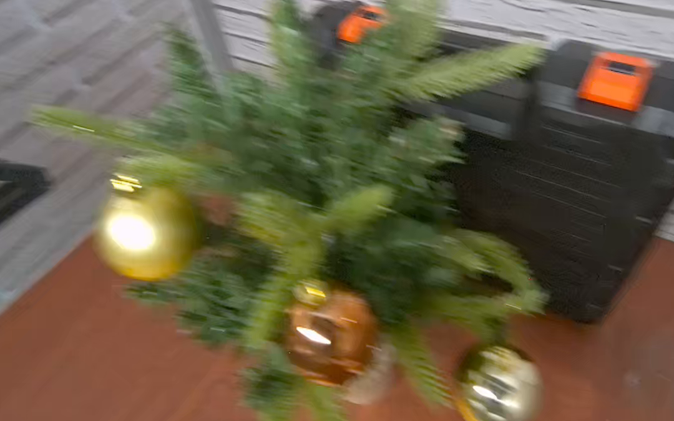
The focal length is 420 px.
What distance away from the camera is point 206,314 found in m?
0.28

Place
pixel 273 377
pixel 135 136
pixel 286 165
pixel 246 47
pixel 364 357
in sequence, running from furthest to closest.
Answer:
1. pixel 246 47
2. pixel 273 377
3. pixel 286 165
4. pixel 135 136
5. pixel 364 357

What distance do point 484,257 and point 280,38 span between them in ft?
0.59

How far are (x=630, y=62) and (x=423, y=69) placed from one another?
0.607ft

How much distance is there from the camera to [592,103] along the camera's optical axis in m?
0.31

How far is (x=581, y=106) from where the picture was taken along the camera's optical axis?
308 millimetres

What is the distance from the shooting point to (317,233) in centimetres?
21.7

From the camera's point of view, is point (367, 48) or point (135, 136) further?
point (367, 48)

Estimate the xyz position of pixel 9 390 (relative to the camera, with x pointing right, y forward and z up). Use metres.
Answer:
(-0.410, 0.561, -0.213)

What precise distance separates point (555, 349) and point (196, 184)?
1.386 ft

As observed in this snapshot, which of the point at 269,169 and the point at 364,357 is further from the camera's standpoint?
the point at 269,169

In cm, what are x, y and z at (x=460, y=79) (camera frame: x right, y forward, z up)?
(7.2, 23.8, 7.0)

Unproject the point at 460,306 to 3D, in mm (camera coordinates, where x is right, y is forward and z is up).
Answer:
(77, 256, -56)

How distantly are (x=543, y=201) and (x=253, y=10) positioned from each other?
51.0 cm

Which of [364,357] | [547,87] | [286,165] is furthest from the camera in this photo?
[547,87]

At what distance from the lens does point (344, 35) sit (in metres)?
0.41

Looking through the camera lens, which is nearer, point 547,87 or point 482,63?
point 482,63

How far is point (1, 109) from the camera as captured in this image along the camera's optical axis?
24.61 inches

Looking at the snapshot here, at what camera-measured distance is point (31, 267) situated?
2.406 feet

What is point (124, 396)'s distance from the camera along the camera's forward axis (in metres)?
0.52

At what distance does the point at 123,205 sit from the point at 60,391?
1.453ft

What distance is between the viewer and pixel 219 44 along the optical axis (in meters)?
0.75

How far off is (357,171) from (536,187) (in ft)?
0.74
